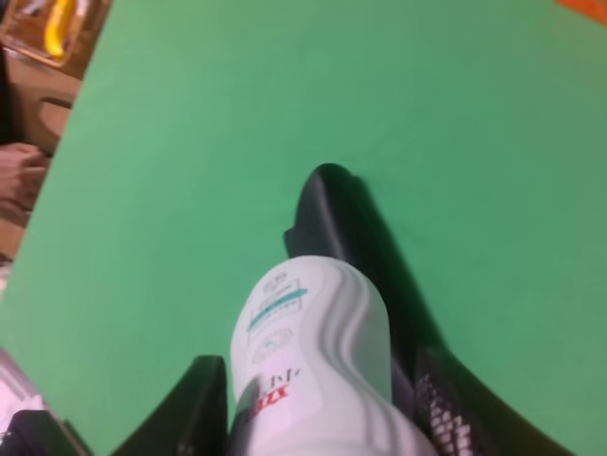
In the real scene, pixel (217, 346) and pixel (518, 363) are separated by 0.226 m, point to point.
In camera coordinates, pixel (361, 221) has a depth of 0.387 m.
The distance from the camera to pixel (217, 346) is 0.444 m.
